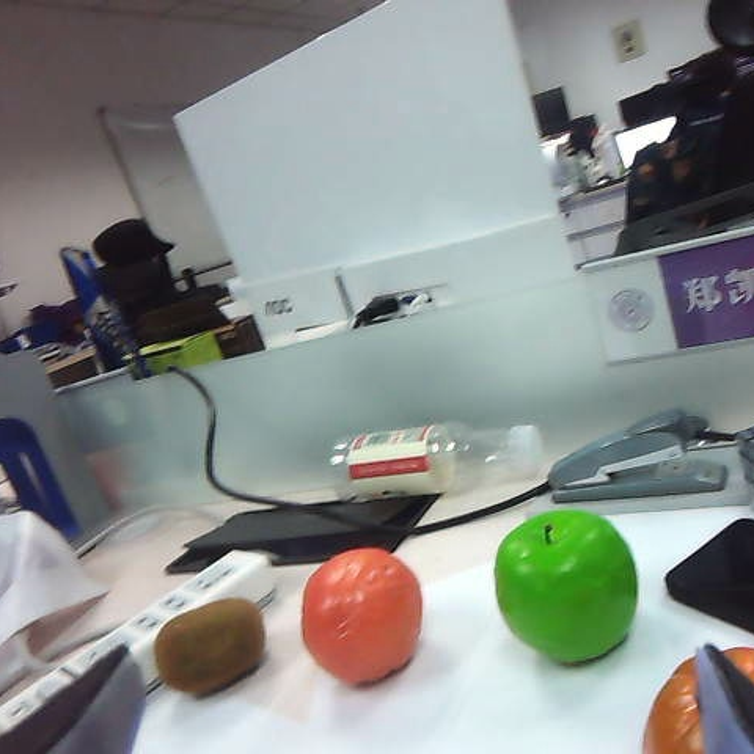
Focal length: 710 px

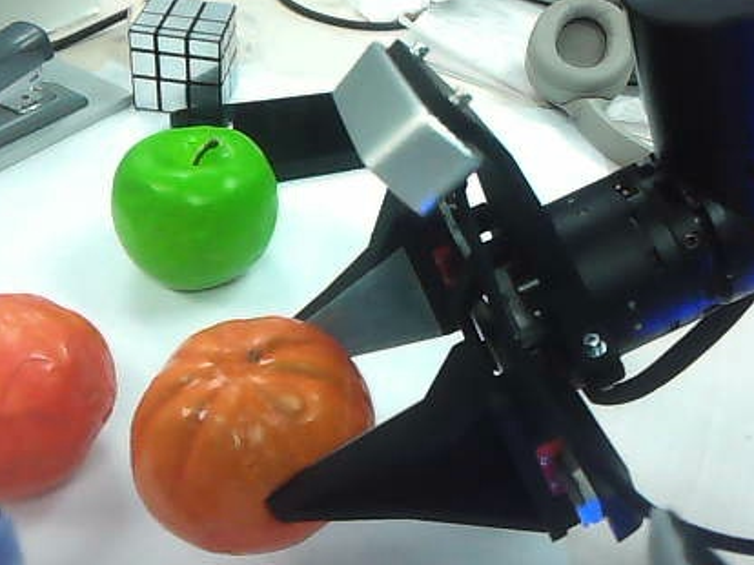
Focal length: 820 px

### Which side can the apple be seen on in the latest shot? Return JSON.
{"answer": "left"}

